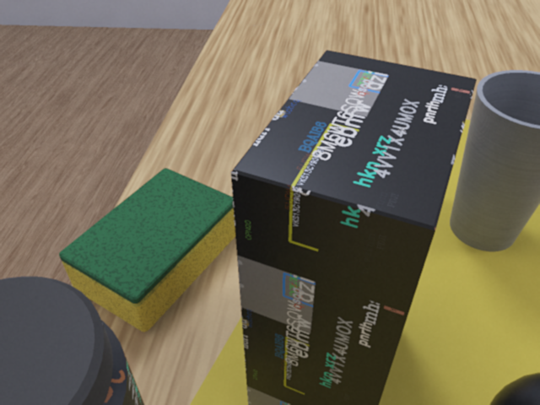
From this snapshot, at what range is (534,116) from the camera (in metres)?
0.326

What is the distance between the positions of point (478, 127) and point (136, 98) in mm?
1884

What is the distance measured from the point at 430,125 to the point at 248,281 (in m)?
0.085

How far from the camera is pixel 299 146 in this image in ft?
0.521

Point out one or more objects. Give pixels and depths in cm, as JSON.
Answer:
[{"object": "cup", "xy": [499, 162], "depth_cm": 29.5}]

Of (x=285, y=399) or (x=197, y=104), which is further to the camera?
(x=197, y=104)

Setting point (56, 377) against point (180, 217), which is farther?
point (180, 217)

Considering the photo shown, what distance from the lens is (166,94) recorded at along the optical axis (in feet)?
6.679

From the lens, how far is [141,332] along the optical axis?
304 millimetres

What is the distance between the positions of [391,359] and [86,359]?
106mm

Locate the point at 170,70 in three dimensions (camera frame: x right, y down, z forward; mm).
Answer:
(-442, -583, 2186)

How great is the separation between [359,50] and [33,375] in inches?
20.91

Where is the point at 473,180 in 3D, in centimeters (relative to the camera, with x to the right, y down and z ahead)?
(13.1, -1.4, 31.9)

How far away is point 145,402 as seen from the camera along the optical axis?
0.271 meters

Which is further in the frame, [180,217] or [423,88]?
[180,217]

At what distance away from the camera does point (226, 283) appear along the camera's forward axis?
0.331 m

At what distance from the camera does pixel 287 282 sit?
175mm

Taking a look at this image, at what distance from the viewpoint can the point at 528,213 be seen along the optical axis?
0.322 m
